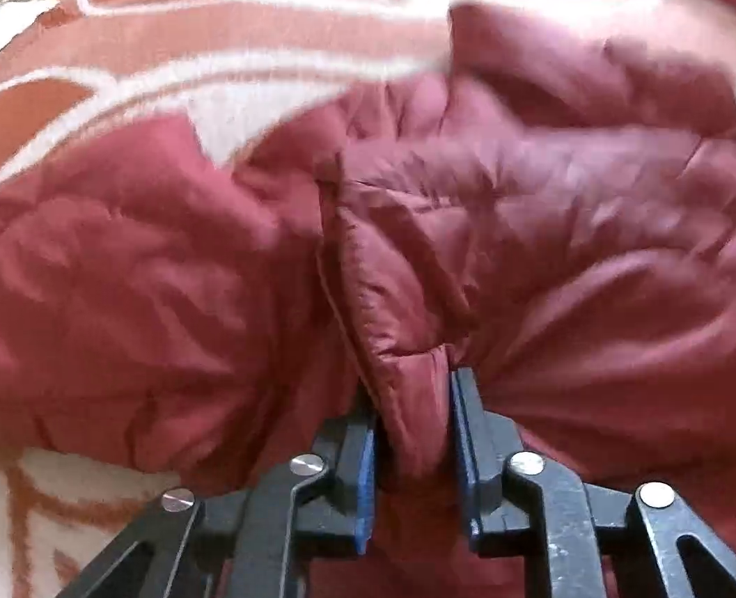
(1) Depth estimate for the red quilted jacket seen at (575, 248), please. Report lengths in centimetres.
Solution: The red quilted jacket seen at (575, 248) sits about 12.6 cm away.
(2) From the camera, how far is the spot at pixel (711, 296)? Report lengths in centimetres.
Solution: I'd estimate 11.8 cm.
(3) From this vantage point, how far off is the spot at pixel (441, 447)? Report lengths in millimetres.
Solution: It's roughly 98 mm from the lens.
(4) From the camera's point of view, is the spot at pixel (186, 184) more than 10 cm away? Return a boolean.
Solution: true
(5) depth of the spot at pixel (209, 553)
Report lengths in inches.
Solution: Approximately 2.7 in.
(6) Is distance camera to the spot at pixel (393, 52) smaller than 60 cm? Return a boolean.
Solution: true
